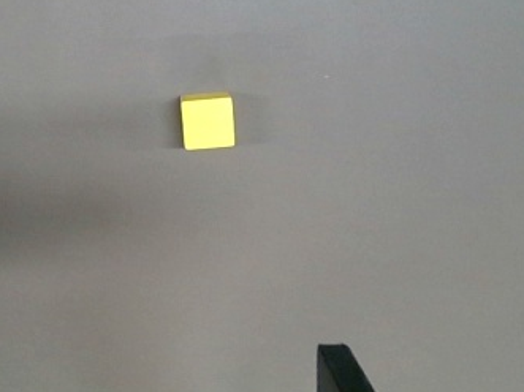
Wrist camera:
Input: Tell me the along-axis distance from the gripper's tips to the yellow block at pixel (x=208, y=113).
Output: Along where the gripper points, the separation between its tips and the yellow block at pixel (x=208, y=113) is 0.439 meters.
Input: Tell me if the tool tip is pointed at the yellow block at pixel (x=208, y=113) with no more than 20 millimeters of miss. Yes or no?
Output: No
